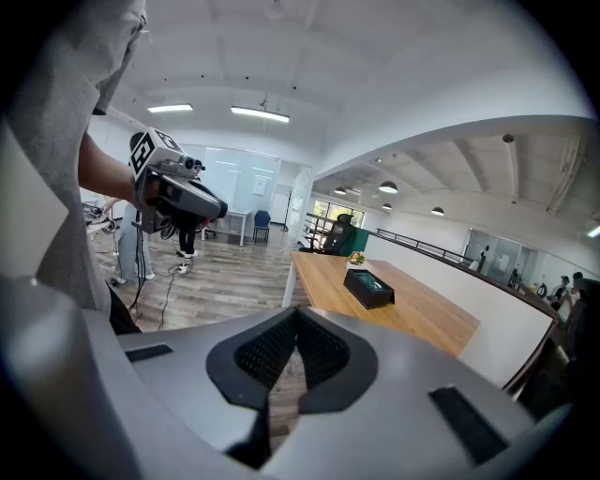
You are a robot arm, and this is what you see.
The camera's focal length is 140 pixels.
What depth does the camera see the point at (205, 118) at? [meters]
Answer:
2.89 m
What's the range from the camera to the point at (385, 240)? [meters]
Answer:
1.40 m
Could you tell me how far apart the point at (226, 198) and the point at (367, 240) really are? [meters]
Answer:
3.71 m
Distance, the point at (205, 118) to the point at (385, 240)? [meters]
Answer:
5.23 m
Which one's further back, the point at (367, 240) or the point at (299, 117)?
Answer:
the point at (299, 117)
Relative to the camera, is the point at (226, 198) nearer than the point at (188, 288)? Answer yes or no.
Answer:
no
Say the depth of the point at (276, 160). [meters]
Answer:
3.79 m
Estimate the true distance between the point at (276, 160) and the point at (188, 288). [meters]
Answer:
3.77 m
